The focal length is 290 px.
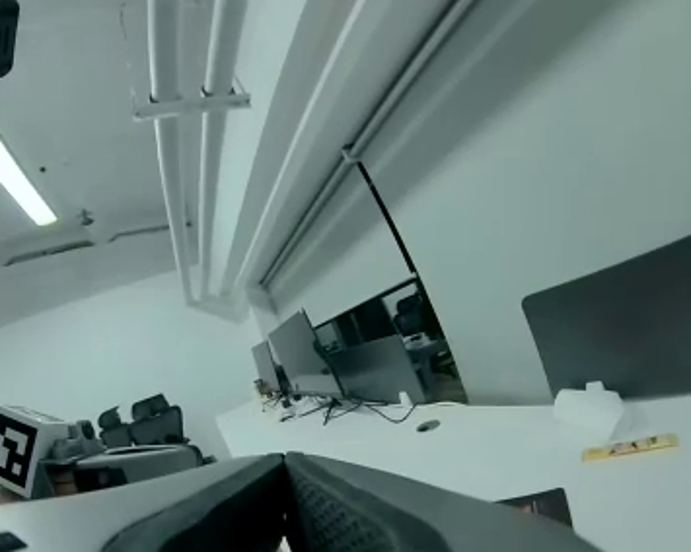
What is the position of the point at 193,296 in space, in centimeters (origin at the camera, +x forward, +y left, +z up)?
(299.7, 169.5, -20.8)

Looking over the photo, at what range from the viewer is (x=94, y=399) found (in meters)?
2.183

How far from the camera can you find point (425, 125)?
964mm

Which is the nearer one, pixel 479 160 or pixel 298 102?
pixel 479 160

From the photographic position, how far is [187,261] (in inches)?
83.96

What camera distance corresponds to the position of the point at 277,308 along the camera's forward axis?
2.689 m

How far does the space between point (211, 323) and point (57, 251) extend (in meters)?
2.297

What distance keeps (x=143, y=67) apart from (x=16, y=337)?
3.205 metres

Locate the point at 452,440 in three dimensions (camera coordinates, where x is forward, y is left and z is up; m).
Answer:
(0.630, -0.266, -0.379)

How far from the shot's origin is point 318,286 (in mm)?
1906

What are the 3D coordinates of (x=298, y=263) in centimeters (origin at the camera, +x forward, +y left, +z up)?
(205.8, 32.6, 9.3)

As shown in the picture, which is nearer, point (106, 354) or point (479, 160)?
point (479, 160)

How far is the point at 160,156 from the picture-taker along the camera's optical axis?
1073 mm

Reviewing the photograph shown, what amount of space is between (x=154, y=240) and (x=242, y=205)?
239.0 centimetres

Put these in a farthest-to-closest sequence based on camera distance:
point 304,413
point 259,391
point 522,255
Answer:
point 259,391, point 304,413, point 522,255

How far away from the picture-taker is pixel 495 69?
28.21 inches

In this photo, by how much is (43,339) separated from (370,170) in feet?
12.205

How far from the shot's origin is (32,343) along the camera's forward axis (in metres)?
2.077

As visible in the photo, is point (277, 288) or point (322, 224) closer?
point (322, 224)

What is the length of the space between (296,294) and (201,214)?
94.1cm

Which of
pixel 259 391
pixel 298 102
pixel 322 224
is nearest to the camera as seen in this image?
pixel 298 102

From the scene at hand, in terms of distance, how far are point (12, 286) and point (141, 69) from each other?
310.4cm

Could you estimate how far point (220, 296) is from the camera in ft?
10.922
